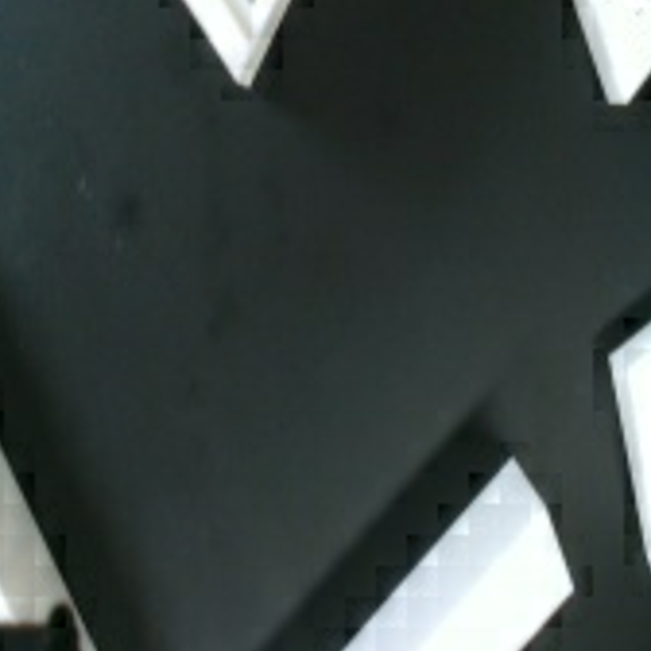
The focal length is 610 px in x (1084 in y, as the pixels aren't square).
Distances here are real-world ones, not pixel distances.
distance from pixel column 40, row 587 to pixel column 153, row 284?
0.07 meters
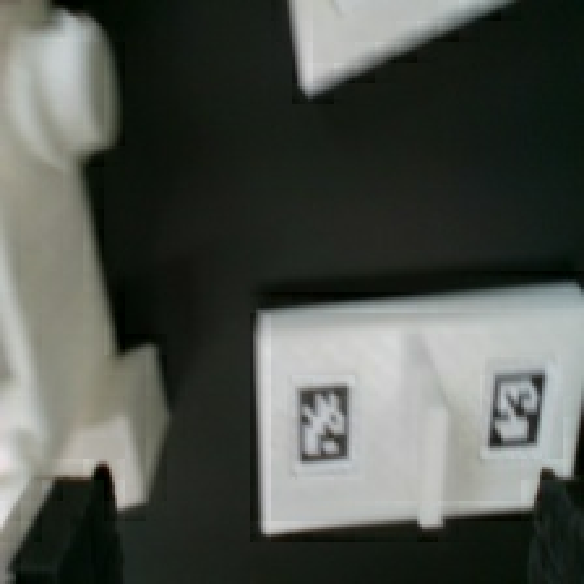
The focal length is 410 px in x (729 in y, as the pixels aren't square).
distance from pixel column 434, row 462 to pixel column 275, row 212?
0.08 meters
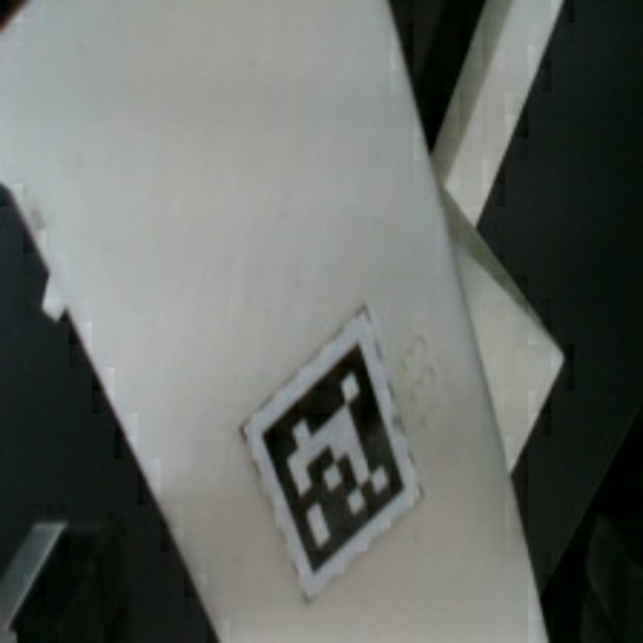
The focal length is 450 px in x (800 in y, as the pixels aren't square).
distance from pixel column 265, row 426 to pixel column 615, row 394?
0.29 meters
